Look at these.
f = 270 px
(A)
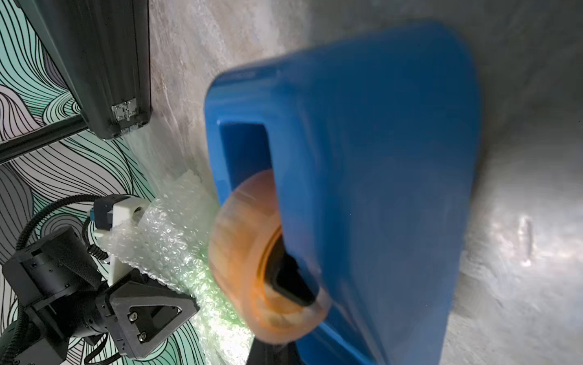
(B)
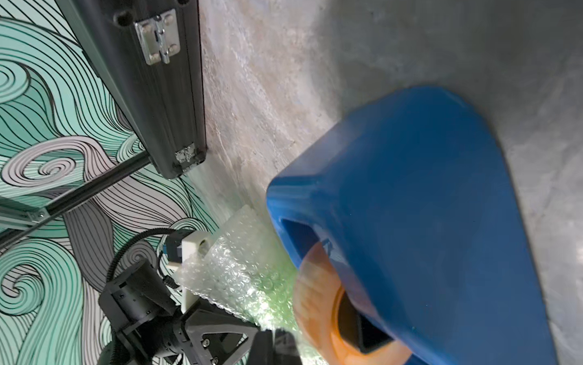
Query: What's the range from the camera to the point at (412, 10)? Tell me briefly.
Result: The point at (412, 10) sits 7.9 cm from the camera.
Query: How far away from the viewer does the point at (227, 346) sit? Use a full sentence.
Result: In this image, the depth of the point at (227, 346) is roughly 27.7 cm.
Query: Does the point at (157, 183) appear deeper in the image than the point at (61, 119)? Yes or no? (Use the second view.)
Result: Yes.
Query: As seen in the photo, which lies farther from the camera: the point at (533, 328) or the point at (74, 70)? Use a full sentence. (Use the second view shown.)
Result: Of the point at (533, 328) and the point at (74, 70), the camera is farther from the point at (74, 70).
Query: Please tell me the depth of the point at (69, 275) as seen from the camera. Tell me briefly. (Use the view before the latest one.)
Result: The depth of the point at (69, 275) is 26.2 cm.
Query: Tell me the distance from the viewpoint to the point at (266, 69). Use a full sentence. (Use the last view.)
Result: Relative to the camera, the point at (266, 69) sits at a depth of 15.1 cm.
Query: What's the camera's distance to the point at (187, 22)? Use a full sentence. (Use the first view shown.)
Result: Relative to the camera, the point at (187, 22) sits at a depth of 16.7 cm.
